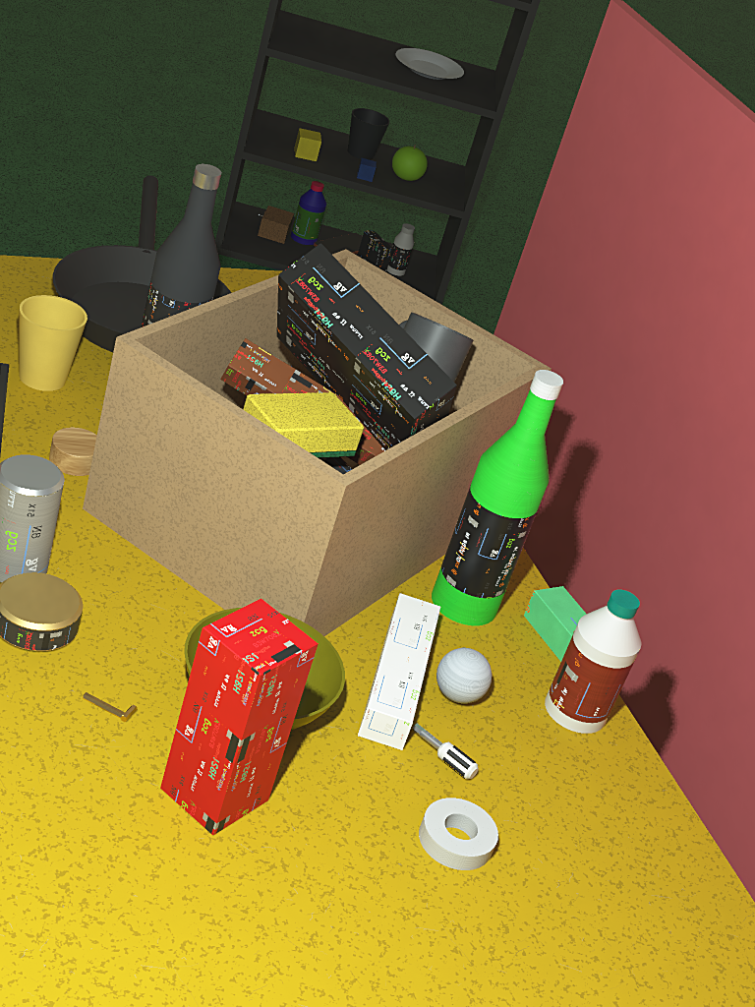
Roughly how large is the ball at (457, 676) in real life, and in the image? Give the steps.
Real size ≈ 5.5 cm
Edge pixels: (436, 676), (491, 676)
Apparent size = 491 - 436 = 55 px
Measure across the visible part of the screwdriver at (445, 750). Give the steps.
Real size ≈ 8.0 cm
Edge pixels: (414, 725), (475, 774)
Apparent size = sqrt((475 - 414)^2 + (774 - 725)^2) = 78 px
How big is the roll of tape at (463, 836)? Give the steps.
Real size ≈ 6.9 cm
Edge pixels: (423, 820), (493, 848)
Apparent size = sqrt((493 - 423)^2 + (848 - 820)^2) = 75 px
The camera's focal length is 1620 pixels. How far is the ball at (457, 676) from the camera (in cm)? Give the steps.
Distance from the camera = focal length * real size / apparent size = 1620 * 5.5 / 55 = 162.0 cm
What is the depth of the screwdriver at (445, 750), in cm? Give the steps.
Distance from the camera = focal length * real size / apparent size = 1620 * 8.0 / 78 = 166.2 cm
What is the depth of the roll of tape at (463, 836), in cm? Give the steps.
Distance from the camera = focal length * real size / apparent size = 1620 * 6.9 / 75 = 149.0 cm
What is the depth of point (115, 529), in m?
1.739
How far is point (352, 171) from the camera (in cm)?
370.2
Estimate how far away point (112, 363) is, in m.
1.653
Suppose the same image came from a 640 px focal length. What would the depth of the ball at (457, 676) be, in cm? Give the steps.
Distance from the camera = focal length * real size / apparent size = 640 * 5.5 / 55 = 64.0 cm
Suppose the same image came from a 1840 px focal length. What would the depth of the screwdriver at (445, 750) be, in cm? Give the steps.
Distance from the camera = focal length * real size / apparent size = 1840 * 8.0 / 78 = 188.7 cm
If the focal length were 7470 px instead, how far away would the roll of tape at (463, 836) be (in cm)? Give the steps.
Distance from the camera = focal length * real size / apparent size = 7470 * 6.9 / 75 = 687.2 cm
